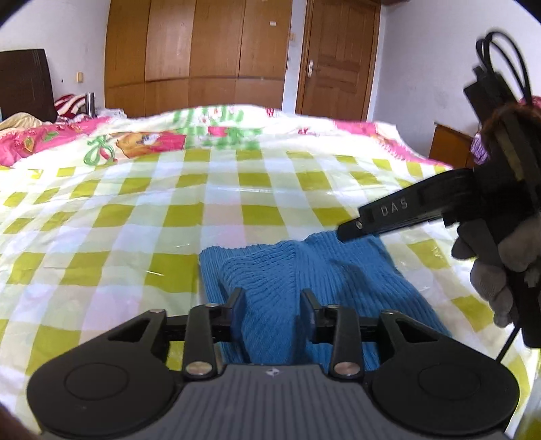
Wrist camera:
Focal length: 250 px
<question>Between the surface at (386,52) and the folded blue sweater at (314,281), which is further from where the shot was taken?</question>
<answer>The more distant is the surface at (386,52).</answer>
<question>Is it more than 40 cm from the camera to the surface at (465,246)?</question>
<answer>Nope</answer>
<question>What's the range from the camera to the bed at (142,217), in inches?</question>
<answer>12.7 in from the camera.</answer>
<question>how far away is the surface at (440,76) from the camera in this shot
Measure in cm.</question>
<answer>The surface at (440,76) sits about 153.2 cm away.</answer>
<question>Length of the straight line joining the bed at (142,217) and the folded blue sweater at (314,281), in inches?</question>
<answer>Straight line: 10.0 in.</answer>
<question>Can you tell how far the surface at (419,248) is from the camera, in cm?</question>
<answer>It's about 32.0 cm away.</answer>
